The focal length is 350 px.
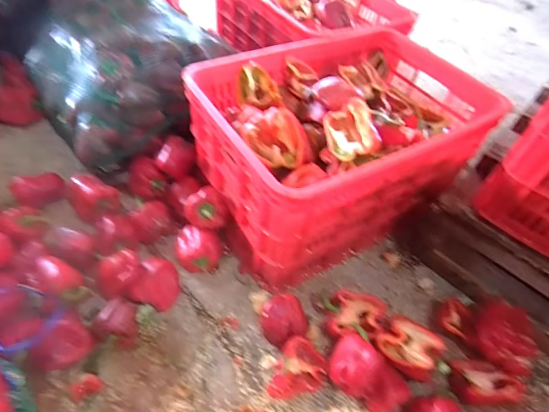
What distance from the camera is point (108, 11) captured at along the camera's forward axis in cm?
79.2

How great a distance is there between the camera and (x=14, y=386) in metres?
0.384

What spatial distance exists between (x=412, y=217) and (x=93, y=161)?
2.202 feet

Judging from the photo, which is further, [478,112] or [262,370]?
[478,112]

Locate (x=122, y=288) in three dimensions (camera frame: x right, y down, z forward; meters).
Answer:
(-0.255, 0.139, 0.586)

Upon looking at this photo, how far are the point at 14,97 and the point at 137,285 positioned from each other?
0.674m

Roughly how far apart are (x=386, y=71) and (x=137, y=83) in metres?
0.557

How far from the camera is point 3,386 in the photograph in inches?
15.00

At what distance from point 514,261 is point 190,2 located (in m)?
1.466

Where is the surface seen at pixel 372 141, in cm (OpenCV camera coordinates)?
(15.7, -10.3, 56.7)

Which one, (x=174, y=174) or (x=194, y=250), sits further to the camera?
(x=174, y=174)

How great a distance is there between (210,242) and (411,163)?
1.228ft

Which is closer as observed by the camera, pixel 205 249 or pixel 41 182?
pixel 205 249

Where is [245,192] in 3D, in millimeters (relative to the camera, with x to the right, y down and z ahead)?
(-47, -21, 564)

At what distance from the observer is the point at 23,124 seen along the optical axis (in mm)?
897

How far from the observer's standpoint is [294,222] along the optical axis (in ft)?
1.697

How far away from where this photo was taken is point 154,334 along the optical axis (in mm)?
593

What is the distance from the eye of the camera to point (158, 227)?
68.8 cm

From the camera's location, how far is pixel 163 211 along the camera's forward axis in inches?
27.65

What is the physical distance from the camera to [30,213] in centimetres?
65.4

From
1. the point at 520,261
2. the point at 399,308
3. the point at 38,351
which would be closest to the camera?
the point at 38,351

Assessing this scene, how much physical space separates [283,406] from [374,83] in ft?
2.064

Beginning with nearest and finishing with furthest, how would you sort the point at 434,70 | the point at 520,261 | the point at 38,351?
the point at 38,351 < the point at 520,261 < the point at 434,70
